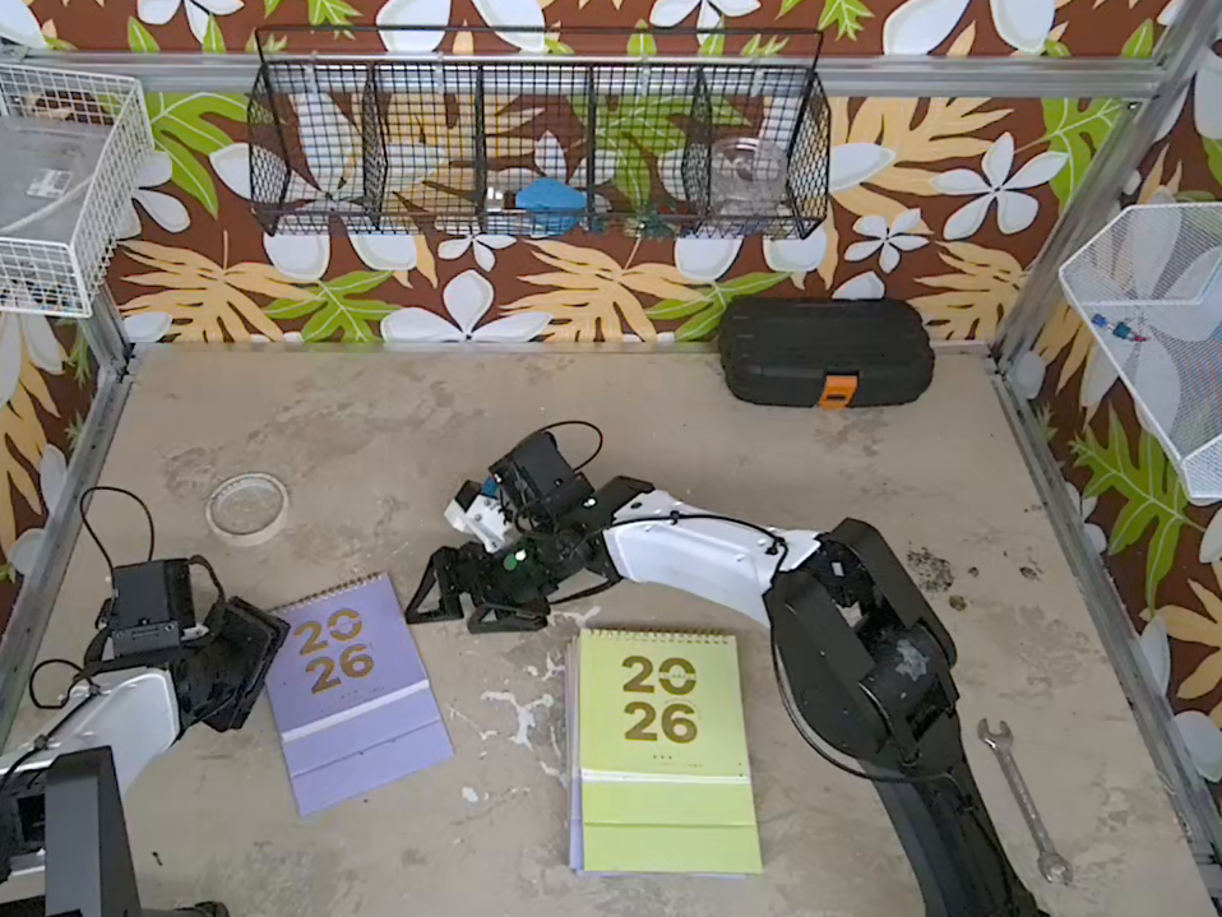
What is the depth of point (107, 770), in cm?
47.2
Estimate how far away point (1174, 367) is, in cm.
95.6
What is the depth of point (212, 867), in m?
0.836
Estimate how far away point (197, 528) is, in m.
1.055
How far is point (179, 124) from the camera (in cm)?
101.5
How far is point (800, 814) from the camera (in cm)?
86.5
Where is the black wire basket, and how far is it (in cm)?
(417, 133), 101.4 cm
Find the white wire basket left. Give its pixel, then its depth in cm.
(9, 191), 86.7 cm
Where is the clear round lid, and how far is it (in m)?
(249, 506), 1.075 m
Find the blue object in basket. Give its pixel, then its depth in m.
(547, 203), 0.959 m
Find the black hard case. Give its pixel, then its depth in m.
(796, 352), 1.171 m
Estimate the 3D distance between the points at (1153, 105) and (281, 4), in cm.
89.3
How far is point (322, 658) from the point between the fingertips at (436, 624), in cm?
12.1
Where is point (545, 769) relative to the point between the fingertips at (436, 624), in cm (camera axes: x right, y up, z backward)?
10.8, -12.7, 5.7
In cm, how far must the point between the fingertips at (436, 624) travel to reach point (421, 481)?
21.5
